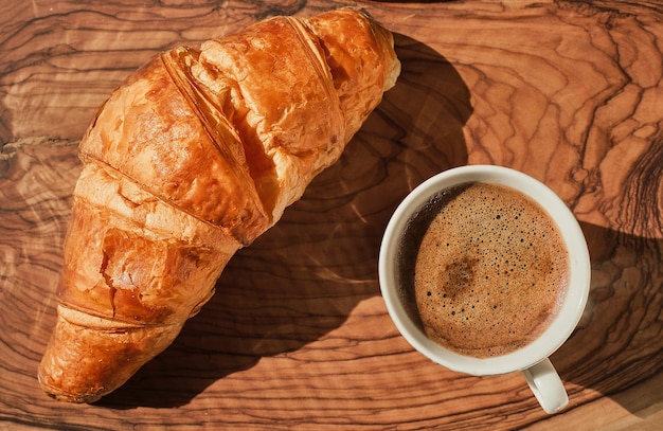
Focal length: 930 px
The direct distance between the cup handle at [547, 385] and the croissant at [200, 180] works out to 136 mm.
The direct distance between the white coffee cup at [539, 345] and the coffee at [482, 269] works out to 33 mm.
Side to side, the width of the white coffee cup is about 71 mm.
